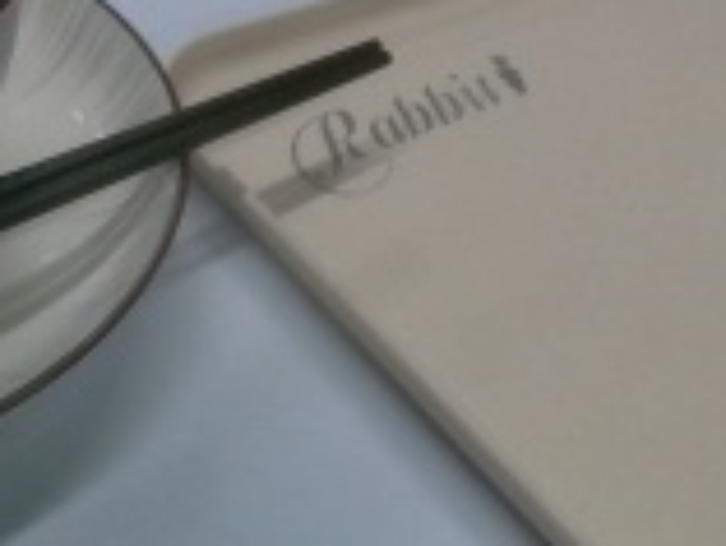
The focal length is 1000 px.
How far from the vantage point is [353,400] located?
0.230 m

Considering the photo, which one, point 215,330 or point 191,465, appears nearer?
point 191,465

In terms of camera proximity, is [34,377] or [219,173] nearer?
[34,377]

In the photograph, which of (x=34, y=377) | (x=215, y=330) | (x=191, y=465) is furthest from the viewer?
(x=215, y=330)

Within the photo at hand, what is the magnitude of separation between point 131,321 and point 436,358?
7.2 centimetres

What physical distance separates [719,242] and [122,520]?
0.625 ft

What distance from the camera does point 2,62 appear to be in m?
0.188

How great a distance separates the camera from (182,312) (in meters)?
0.233

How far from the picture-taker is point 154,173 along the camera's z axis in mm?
226

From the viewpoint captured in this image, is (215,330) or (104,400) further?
(215,330)

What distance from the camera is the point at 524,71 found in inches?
13.16

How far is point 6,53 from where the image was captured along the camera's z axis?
0.191 meters

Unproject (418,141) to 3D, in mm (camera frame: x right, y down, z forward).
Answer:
(16, -39, 296)

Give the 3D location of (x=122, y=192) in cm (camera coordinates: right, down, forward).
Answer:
(-5.6, -1.9, 22.8)

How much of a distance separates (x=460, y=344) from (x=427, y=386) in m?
0.024

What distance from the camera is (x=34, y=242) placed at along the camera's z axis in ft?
0.736

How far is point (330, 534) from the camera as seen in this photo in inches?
8.14

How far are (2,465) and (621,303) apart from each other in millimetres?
161

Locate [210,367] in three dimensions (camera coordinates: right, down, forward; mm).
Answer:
(-35, 21, 225)

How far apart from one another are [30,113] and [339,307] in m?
0.093

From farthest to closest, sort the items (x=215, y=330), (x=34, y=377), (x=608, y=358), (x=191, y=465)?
(x=608, y=358) → (x=215, y=330) → (x=191, y=465) → (x=34, y=377)

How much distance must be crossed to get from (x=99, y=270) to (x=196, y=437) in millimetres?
41

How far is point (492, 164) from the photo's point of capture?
29.7 centimetres
